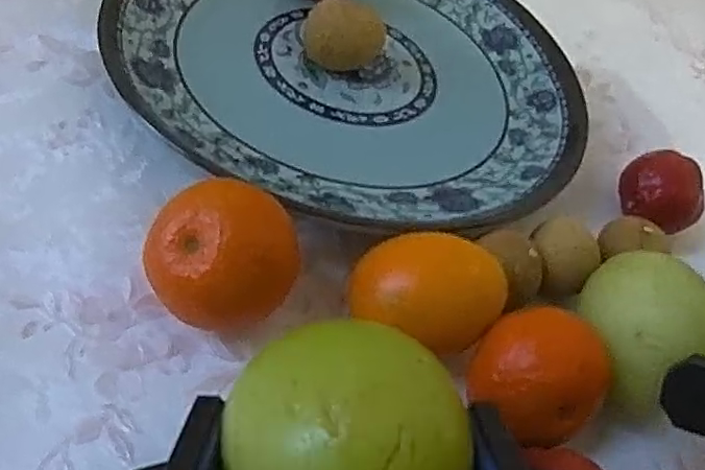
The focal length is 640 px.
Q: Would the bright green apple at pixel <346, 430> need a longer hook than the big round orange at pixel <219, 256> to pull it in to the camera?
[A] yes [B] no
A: B
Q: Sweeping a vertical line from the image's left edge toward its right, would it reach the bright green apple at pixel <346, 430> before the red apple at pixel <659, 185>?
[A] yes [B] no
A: A
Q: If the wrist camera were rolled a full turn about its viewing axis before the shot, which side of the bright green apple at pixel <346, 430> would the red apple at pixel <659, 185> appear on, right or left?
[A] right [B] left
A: A
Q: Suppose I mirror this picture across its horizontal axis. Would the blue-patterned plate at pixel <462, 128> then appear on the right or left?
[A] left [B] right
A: B
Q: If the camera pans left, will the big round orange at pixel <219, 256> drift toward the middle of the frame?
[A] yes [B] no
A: A
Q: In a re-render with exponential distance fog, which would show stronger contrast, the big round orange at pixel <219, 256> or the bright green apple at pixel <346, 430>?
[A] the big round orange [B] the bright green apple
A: B
